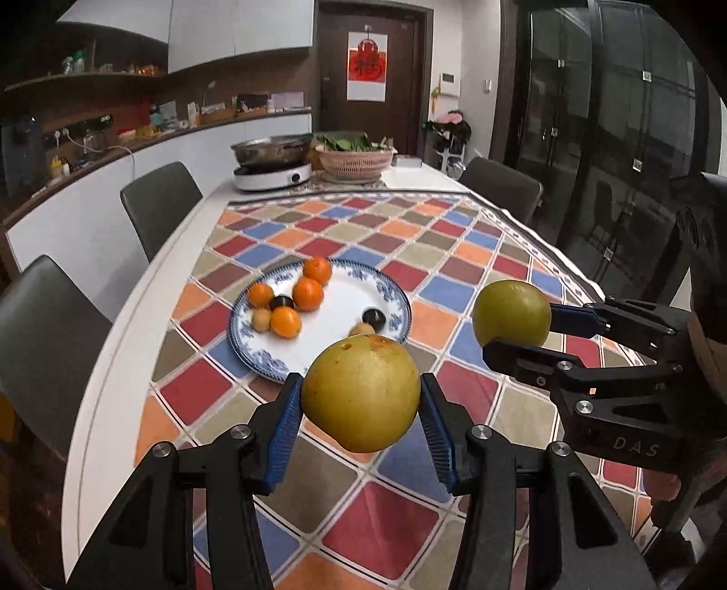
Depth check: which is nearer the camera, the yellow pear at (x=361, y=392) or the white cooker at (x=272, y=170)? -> The nearer one is the yellow pear.
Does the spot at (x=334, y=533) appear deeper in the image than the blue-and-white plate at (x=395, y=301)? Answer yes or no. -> No
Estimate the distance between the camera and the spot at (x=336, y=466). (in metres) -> I'd say 0.20 meters.
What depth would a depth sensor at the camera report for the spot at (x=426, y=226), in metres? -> 0.56 meters.
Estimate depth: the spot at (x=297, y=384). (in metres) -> The depth is 0.11 meters.
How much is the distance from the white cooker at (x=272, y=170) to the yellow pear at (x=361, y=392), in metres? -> 0.79 meters
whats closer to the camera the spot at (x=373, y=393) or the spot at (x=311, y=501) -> Closer: the spot at (x=373, y=393)
